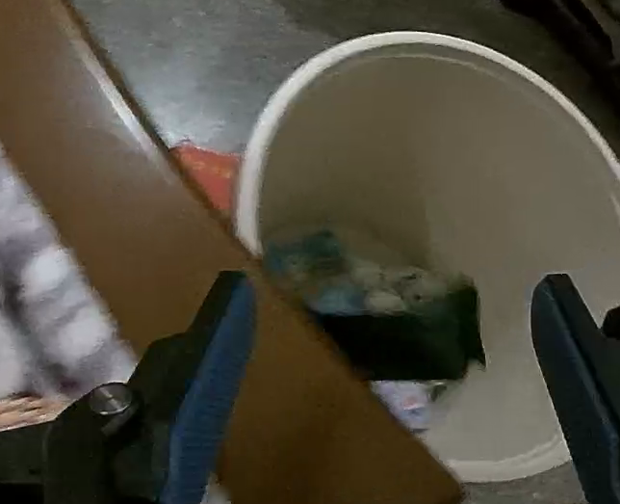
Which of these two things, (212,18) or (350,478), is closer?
(350,478)

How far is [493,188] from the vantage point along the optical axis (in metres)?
0.448

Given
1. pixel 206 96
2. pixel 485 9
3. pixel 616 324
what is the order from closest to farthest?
pixel 616 324 < pixel 206 96 < pixel 485 9

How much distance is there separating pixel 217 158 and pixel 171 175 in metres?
0.418

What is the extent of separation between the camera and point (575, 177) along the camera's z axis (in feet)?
1.259

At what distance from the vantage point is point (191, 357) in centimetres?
9.7

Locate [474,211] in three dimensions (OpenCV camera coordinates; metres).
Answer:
(0.136, -0.032, 0.480)

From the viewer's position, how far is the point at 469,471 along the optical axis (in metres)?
0.262

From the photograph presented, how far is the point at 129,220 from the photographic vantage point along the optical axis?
0.559ft

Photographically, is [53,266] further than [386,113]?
No

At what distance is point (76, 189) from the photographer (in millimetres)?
168

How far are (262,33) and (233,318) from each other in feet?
2.437

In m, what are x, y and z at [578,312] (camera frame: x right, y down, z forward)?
(0.049, 0.013, 0.101)

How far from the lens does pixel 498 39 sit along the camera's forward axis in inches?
36.28

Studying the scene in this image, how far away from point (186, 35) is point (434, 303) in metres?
0.490

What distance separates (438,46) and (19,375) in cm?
30.9

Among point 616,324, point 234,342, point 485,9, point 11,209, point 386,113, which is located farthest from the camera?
point 485,9

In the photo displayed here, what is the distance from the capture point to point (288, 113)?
30.3 centimetres

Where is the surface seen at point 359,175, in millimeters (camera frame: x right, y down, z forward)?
(40, -62, 477)

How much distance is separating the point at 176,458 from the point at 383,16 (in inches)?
34.88

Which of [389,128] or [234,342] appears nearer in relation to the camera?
[234,342]

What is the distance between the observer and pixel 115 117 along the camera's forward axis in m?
0.180
